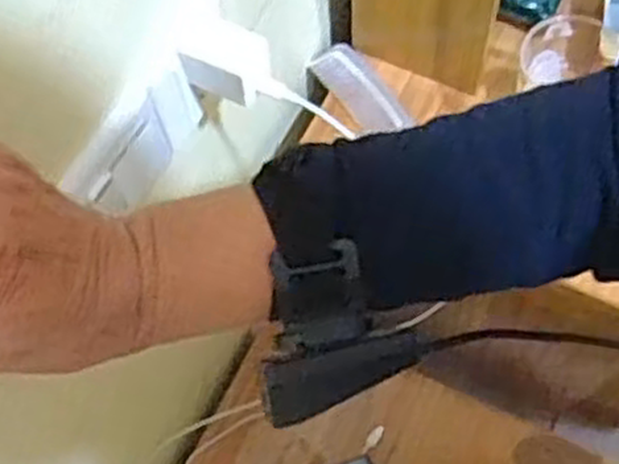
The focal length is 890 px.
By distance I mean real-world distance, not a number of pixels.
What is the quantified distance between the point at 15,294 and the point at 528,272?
207mm

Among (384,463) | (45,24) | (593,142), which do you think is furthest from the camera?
(384,463)

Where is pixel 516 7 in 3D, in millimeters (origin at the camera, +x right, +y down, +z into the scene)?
(189, -205, 786)

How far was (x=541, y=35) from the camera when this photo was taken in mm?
696

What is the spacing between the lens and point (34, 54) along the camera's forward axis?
44.7cm

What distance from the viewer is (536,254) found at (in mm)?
380

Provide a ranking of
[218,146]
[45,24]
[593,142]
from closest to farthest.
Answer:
[593,142], [45,24], [218,146]

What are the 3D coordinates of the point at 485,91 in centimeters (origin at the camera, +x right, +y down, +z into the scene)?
(15.9, -12.7, 78.7)

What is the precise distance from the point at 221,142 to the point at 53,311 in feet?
1.271

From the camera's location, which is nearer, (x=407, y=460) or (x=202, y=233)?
(x=202, y=233)

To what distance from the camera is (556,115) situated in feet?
1.215

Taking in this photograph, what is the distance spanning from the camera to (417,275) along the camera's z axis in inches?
15.16

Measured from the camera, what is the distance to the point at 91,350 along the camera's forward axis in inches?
14.17

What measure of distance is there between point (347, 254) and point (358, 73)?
1.452 ft

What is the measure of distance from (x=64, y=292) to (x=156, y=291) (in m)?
0.037

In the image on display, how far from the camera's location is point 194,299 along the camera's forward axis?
368 millimetres

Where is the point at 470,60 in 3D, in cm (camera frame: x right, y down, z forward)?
(14.6, -15.6, 78.8)

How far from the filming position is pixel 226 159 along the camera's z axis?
2.369 ft

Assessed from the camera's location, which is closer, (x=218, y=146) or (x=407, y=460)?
(x=218, y=146)

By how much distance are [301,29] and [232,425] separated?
0.394 metres

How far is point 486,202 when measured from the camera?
0.374 m

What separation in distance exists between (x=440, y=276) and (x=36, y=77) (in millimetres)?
225
